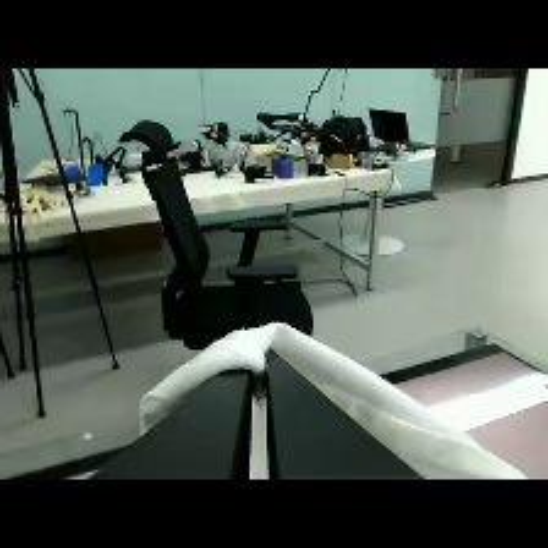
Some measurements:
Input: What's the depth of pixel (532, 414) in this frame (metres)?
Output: around 1.30 meters
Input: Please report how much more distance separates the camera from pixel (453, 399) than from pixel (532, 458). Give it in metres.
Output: around 0.19 meters
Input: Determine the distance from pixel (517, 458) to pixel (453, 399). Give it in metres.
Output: around 0.21 meters
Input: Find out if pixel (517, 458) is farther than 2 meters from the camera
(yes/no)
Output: no
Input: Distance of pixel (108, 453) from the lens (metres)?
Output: around 1.21 meters
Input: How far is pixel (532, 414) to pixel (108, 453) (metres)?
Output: around 0.92 meters
